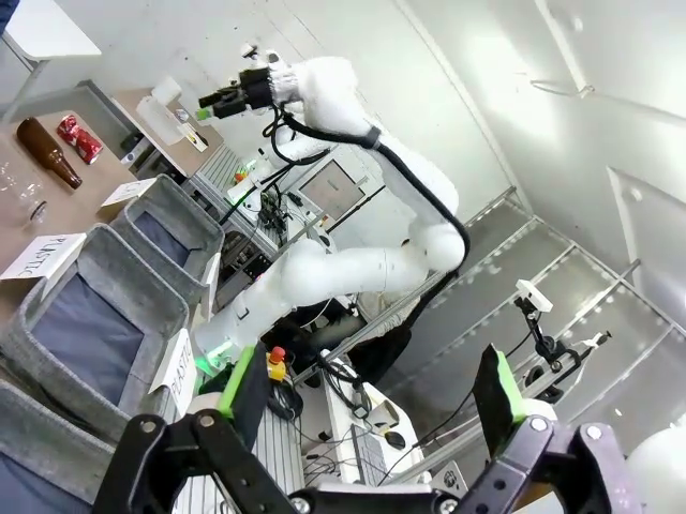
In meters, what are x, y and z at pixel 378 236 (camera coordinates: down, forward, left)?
(-0.284, 4.058, -0.375)

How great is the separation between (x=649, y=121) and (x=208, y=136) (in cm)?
265.5

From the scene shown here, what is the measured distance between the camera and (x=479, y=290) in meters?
3.700

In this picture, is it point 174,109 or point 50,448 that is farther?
point 174,109

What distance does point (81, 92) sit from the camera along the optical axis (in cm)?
254.1

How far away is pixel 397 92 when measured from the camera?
139.40 inches

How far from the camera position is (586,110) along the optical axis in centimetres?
202.8

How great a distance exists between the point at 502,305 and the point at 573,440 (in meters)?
3.611

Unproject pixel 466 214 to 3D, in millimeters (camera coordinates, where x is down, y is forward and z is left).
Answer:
(-573, 4416, -1459)

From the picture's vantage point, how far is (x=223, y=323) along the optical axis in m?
0.944

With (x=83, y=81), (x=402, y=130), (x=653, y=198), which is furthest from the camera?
(x=402, y=130)

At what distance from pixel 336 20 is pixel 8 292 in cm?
352.9

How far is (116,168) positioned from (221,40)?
8.784 feet

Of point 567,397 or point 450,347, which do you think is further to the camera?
point 450,347

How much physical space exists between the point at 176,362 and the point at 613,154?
2655 mm

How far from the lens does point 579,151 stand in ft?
8.002

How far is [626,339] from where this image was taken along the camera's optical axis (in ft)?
7.893

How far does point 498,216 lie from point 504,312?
139.7cm

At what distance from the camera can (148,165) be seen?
2.550 m

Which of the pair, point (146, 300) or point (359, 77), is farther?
point (359, 77)

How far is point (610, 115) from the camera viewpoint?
1818 mm

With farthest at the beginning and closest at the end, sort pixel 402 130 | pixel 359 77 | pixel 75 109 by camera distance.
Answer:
pixel 402 130, pixel 359 77, pixel 75 109

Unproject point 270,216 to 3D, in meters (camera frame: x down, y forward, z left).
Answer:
(-0.276, 2.279, 0.431)
